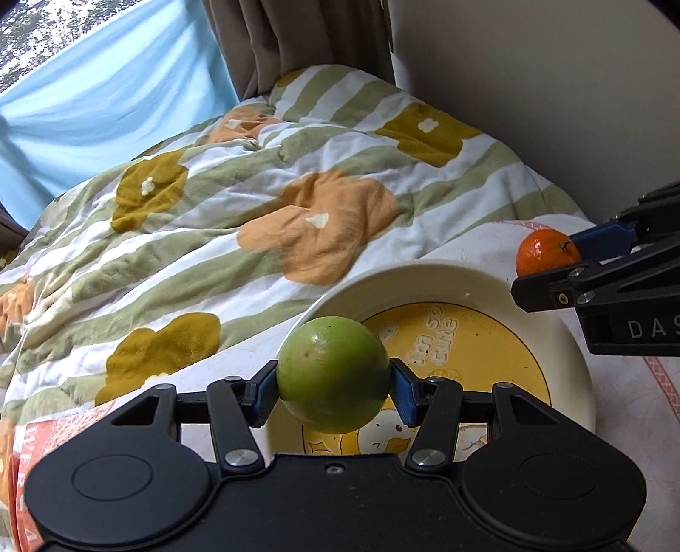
Q1. If the image is given a quarter turn clockwise, would the mandarin near <546, 255> end up below or above the green apple?
A. above
B. below
A1. B. below

Q2. With the camera held level facing south, which way from centre lies the mandarin near <546, 255>, east or west?
A. east
B. west
A2. B. west

Q3. After turning the picture upside down, would the green apple end up nearer the top edge than the mandarin near <546, 255>?
A. yes
B. no
A3. A. yes

Q4. Zoomed in at the top of this image and scrolling down, which of the mandarin near <546, 255> or the green apple comes into view first?
A. the green apple
B. the mandarin
A4. B. the mandarin

